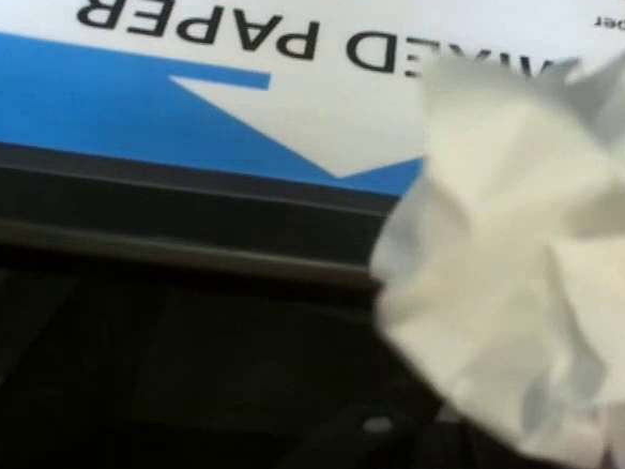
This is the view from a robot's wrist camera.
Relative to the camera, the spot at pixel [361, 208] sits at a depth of 204 millimetres.
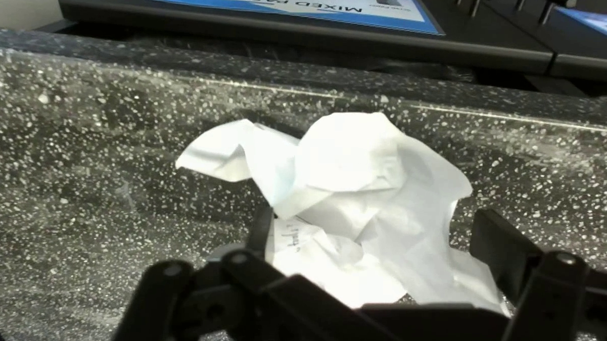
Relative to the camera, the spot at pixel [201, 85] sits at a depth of 181 millimetres.
